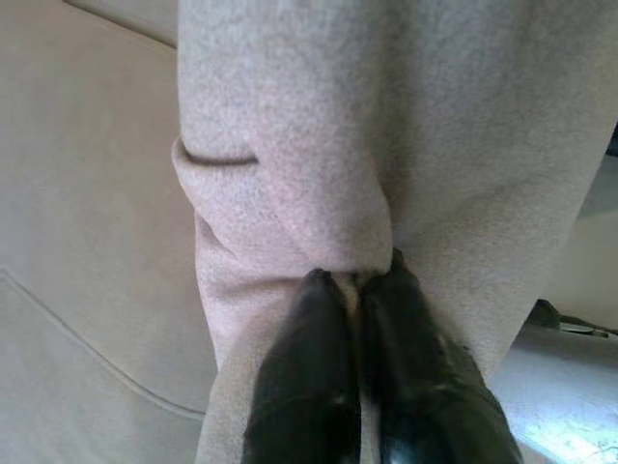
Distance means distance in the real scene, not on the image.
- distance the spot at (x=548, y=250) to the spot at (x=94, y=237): 35.7 cm
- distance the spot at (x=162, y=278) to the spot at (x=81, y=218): 11.2 cm
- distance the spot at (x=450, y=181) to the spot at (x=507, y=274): 3.6 cm
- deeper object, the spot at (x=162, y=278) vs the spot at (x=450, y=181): the spot at (x=162, y=278)
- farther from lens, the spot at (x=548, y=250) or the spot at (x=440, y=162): the spot at (x=548, y=250)
